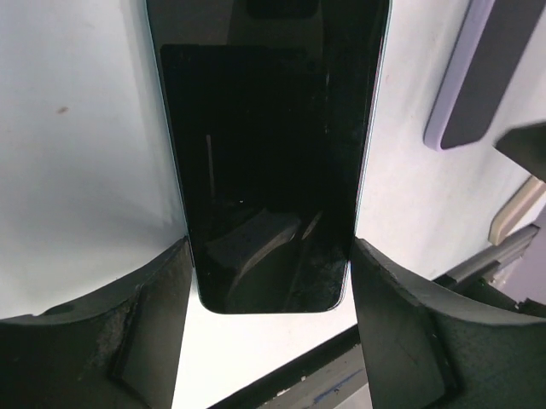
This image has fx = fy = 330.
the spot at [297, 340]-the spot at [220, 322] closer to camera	spot at [220, 322]
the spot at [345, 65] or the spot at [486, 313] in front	spot at [486, 313]
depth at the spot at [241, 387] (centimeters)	25.2
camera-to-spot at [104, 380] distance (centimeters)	7.0
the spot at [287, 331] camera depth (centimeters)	25.2
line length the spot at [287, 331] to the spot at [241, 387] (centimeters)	5.5
